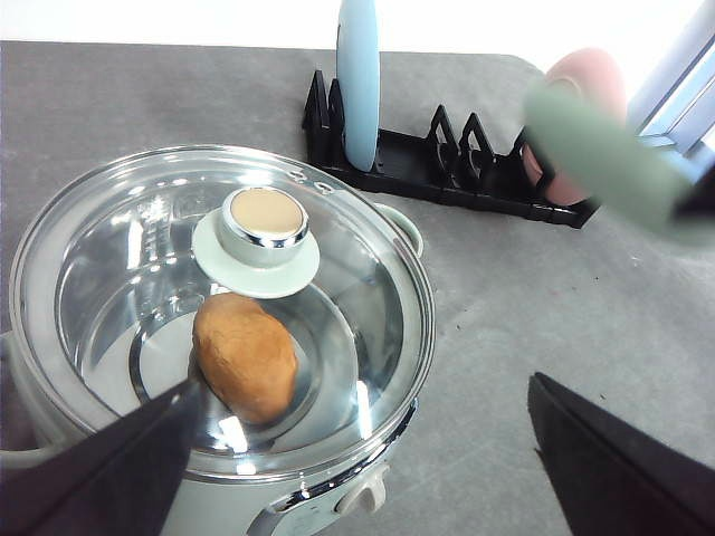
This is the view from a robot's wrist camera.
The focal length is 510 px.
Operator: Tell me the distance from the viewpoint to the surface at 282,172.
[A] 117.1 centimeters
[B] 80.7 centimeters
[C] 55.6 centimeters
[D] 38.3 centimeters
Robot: [D]
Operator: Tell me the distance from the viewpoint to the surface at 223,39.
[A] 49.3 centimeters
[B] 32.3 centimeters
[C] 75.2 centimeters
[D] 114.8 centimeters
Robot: [C]
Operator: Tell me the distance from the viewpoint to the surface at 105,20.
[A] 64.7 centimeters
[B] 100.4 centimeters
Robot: [A]
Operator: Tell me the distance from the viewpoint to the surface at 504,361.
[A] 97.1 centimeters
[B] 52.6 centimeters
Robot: [B]
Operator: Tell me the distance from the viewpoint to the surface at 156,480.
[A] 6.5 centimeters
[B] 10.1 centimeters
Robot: [B]
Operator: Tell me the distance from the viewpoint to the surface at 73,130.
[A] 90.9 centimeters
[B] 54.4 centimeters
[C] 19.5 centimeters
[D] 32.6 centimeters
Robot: [B]
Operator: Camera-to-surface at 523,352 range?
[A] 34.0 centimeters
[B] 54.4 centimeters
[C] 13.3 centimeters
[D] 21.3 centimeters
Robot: [B]
